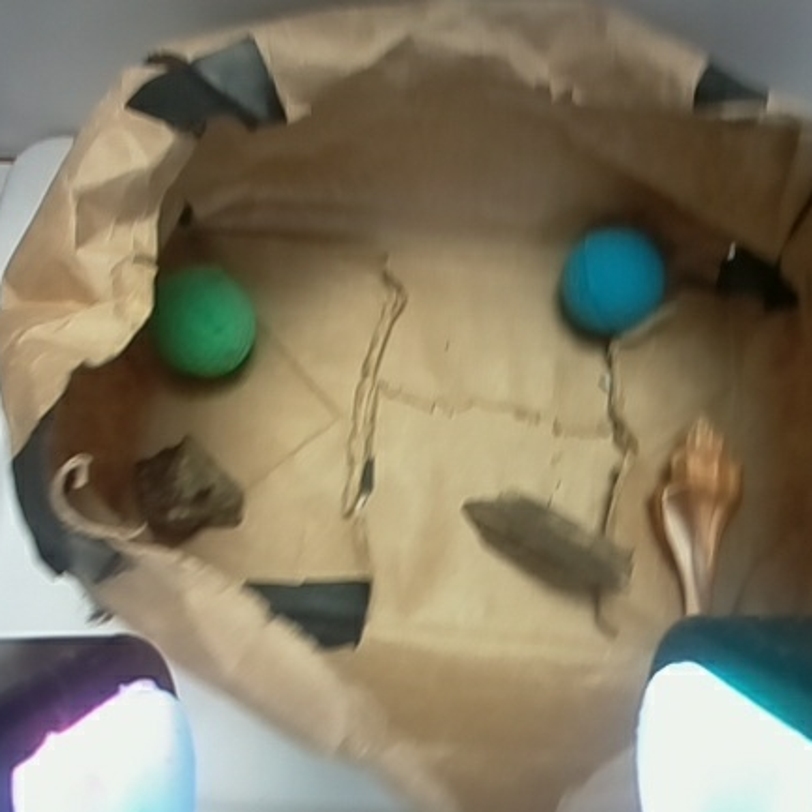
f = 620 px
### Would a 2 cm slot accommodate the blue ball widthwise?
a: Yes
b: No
b

